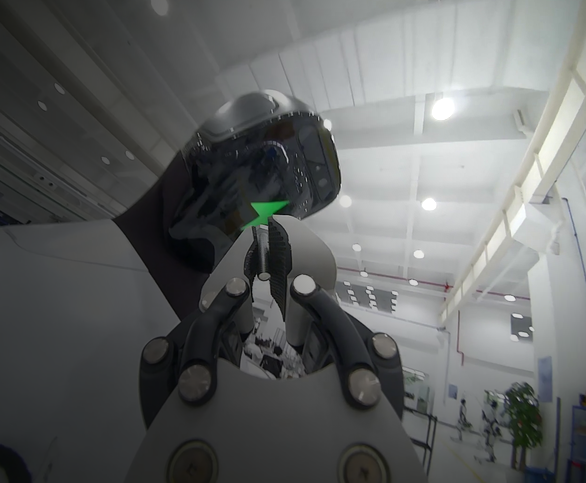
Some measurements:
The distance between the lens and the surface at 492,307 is 6.4 m.
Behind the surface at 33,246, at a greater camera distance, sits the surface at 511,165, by 3.9 m.
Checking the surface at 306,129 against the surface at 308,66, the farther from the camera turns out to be the surface at 308,66.
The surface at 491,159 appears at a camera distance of 4.1 m.
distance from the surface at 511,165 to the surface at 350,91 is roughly 3.3 m
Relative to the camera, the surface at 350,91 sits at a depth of 4.1 m.
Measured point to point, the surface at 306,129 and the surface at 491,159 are 5.5 m apart.
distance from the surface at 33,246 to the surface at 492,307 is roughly 8.8 m
